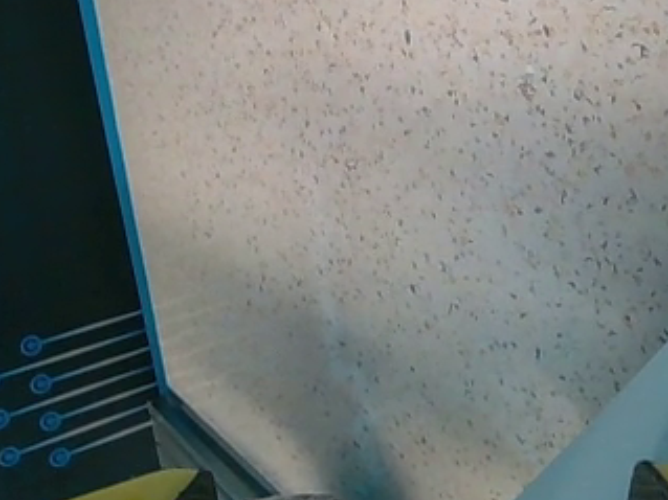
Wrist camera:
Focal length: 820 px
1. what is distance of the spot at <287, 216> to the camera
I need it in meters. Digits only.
0.430
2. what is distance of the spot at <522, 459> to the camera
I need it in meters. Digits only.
0.311
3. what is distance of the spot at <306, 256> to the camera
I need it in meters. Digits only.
0.425
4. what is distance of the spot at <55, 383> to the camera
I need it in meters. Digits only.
0.742
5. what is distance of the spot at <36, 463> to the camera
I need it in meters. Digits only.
0.747
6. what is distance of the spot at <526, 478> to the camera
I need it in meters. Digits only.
0.312
